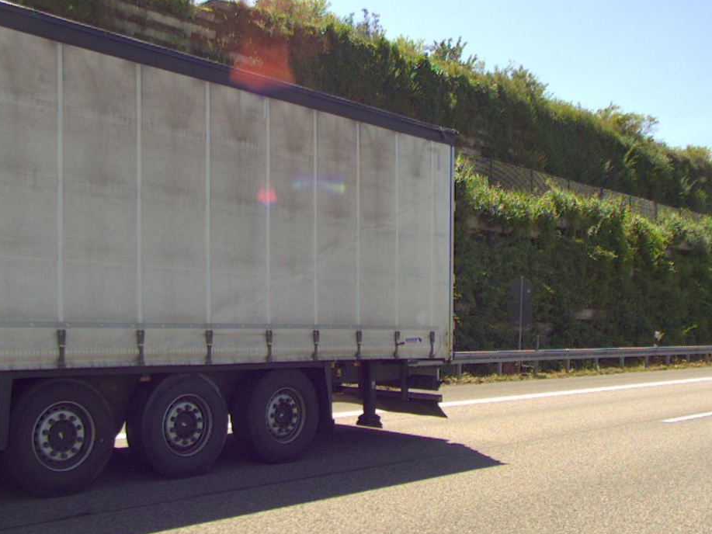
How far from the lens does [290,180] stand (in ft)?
27.6

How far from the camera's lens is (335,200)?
8.92 metres

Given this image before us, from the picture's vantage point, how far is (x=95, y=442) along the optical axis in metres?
6.66

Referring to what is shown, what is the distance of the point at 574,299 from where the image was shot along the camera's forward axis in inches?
1237

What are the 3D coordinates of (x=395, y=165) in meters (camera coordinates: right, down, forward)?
(0.46, -1.19, 9.74)

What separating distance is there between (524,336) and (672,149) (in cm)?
3342

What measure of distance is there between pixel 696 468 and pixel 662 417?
191 inches

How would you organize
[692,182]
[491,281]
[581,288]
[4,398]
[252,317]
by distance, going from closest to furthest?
1. [4,398]
2. [252,317]
3. [491,281]
4. [581,288]
5. [692,182]

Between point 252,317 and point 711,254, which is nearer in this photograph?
point 252,317

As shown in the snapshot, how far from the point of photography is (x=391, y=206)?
9621mm

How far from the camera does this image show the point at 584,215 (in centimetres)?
3450

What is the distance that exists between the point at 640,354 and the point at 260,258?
96.2ft

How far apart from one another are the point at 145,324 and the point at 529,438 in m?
5.51

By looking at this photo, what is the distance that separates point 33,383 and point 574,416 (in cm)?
907

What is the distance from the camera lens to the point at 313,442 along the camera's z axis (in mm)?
8544

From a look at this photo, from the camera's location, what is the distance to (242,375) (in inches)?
335

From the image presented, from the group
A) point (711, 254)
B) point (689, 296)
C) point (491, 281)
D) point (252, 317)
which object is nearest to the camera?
point (252, 317)

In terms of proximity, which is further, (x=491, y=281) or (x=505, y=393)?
(x=491, y=281)

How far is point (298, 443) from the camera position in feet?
27.4

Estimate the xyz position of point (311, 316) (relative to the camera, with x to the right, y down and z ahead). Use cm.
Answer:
(-50, 53, 854)

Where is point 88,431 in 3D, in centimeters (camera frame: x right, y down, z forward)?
(-238, 140, 658)

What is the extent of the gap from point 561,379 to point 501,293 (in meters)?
6.79

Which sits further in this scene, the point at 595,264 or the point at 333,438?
the point at 595,264
